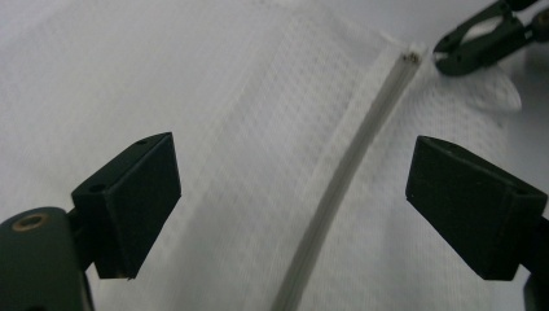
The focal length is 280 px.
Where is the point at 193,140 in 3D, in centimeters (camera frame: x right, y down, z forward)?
(-4.8, -0.9, 16.6)

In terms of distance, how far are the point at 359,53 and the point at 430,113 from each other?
64mm

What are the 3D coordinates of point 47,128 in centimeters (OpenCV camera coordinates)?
(-13.4, -1.6, 16.4)

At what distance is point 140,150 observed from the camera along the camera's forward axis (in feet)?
0.274

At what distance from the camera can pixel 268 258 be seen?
139mm

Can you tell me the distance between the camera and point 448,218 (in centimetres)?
8.2

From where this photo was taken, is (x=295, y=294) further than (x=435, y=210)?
Yes

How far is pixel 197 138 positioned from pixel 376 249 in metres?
0.117

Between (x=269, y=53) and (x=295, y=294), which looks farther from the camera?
(x=269, y=53)

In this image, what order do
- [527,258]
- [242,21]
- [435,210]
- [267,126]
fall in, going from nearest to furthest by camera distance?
[527,258] < [435,210] < [267,126] < [242,21]

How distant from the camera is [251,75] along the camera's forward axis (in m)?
0.188

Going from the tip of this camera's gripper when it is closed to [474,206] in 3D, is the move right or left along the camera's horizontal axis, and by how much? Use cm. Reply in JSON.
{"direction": "right", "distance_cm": 4.2}

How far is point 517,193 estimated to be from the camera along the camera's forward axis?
0.063 m

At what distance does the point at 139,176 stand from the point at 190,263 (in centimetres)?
7.4

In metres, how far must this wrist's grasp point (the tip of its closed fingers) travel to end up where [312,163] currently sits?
0.053

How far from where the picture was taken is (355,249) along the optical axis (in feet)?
0.474

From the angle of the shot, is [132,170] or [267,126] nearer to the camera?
[132,170]

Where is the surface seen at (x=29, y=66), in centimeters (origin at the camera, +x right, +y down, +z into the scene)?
(-16.1, -5.8, 18.3)

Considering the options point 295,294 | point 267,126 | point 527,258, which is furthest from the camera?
point 267,126

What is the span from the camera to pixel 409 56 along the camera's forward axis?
7.96 inches

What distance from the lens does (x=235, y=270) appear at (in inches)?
5.33

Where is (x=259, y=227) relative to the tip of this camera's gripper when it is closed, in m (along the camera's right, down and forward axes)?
(-0.018, 0.035, 0.034)

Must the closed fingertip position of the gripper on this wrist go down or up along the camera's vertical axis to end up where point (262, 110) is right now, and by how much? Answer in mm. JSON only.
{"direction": "up", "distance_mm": 30}

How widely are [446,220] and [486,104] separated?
0.143 m

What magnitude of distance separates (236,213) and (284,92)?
0.272 ft

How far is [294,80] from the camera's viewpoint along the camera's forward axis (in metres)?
0.186

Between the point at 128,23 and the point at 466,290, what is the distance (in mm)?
270
